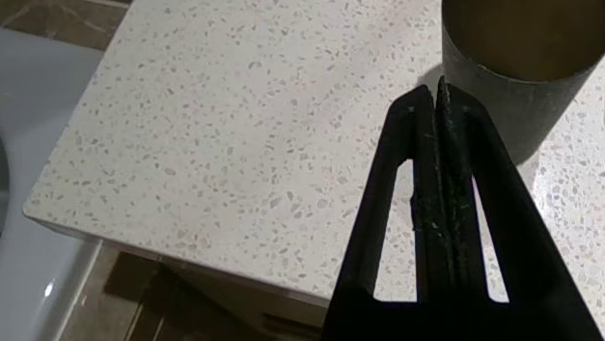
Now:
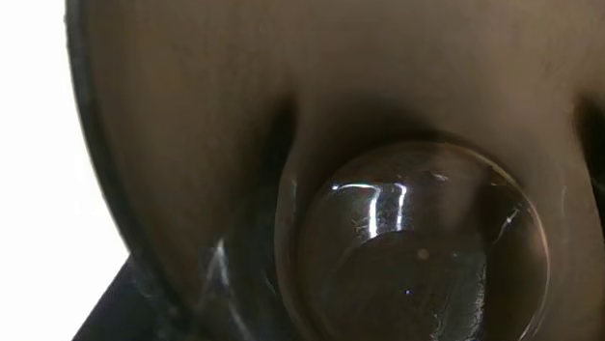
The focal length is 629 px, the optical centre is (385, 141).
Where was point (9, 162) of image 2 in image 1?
[320, 78]
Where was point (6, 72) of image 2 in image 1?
[321, 46]
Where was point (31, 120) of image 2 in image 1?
[330, 64]
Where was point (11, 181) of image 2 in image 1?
[321, 85]
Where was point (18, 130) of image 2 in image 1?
[325, 67]
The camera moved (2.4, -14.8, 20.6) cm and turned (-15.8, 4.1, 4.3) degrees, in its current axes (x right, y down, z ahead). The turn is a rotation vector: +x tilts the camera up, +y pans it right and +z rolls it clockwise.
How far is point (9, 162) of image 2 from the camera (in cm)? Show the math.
Same point in image 1: (320, 78)
Lens distortion: small
Corrected for the turn = (320, 78) rotated by (15.8, -4.1, -4.3) degrees = (256, -101)
Disparity in y = -101 − 162 = -263 px
Pixels from centre = -101 − 141 = -242 px
Depth = (focal length × move down − pixels from centre × move ahead) ÷ disparity = (629 × (-14.8) − (-242) × 20.6) ÷ (-263) = (-9309.2 − (-4985.2)) ÷ (-263) = -4324 ÷ (-263) = 16.4 cm
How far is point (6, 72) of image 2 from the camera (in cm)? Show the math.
Same point in image 1: (321, 46)
Lens distortion: small
Corrected for the turn = (321, 46) rotated by (15.8, -4.1, -4.3) degrees = (253, -139)
Disparity in x = 253 − 6 = 247 px
Pixels from centre = 253 − 385 = -132 px
Depth = (focal length × move right − pixels from centre × move ahead) ÷ disparity = (629 × 2.4 − (-132) × 20.6) ÷ 247 = (1509.6 − (-2719.2)) ÷ 247 = 4228.8 ÷ 247 = 17.1 cm
